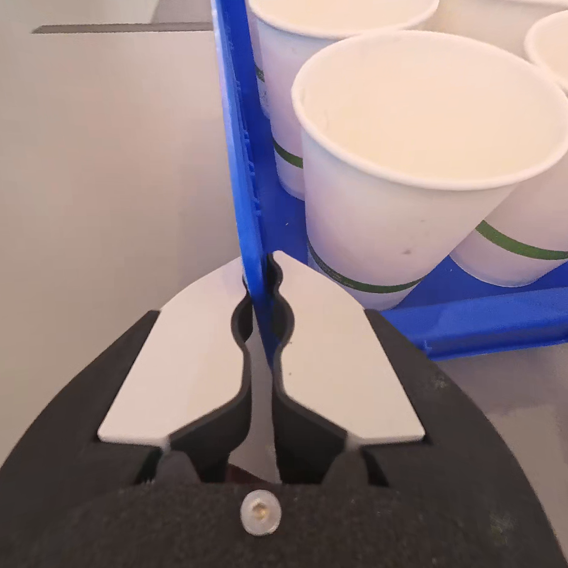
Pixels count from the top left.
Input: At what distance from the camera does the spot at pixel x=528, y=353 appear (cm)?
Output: Around 20.1 centimeters.
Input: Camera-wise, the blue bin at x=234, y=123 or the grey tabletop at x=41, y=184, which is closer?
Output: The blue bin.
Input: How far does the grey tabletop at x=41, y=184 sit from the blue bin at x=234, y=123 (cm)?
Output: Around 22.6 centimeters.
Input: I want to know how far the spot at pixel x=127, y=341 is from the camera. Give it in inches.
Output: Around 3.2 inches.
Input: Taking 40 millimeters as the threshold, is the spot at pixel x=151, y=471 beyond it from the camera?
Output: Yes.
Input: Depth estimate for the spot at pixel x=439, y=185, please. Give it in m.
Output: Around 0.094 meters.
